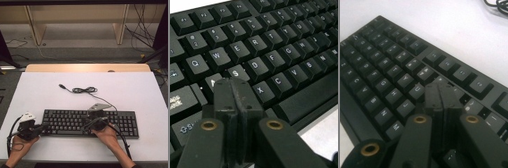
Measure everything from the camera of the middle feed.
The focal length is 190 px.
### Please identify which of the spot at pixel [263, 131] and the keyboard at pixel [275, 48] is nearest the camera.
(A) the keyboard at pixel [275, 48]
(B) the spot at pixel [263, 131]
B

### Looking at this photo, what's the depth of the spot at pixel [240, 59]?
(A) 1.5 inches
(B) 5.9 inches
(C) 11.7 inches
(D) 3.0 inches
B

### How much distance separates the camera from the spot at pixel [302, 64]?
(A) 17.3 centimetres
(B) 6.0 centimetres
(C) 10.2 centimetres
A

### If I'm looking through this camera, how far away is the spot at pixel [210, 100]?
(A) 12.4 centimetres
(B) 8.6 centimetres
A

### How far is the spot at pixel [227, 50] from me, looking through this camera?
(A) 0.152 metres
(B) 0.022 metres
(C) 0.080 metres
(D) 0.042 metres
A

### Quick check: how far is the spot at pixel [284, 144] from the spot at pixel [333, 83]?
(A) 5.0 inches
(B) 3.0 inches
A

